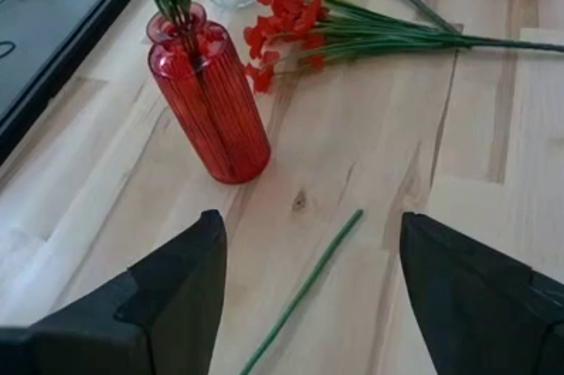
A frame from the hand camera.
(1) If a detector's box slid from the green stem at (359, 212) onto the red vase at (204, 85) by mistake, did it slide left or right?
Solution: left
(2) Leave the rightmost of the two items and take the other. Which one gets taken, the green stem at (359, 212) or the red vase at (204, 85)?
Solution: the red vase
